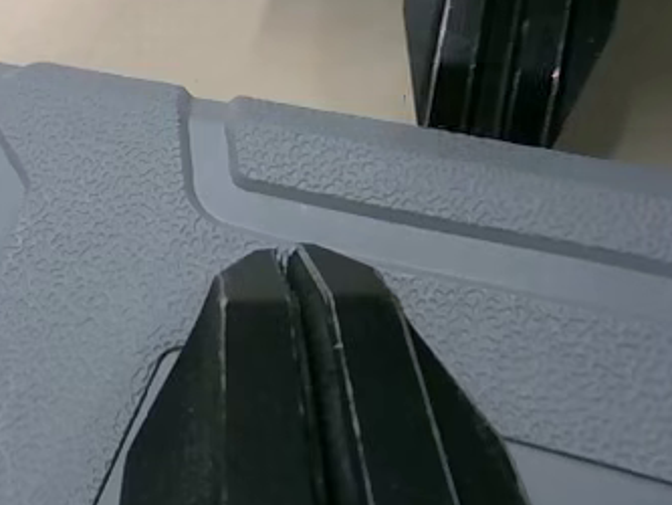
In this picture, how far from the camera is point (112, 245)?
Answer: Depth: 10.7 centimetres.
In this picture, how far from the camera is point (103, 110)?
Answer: Depth: 11.8 centimetres.
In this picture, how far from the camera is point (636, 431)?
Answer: Depth: 9.1 centimetres.
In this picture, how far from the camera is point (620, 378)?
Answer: Depth: 9.5 centimetres.
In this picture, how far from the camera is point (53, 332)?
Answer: Depth: 10.0 centimetres.
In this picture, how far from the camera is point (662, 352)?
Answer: Depth: 9.6 centimetres.
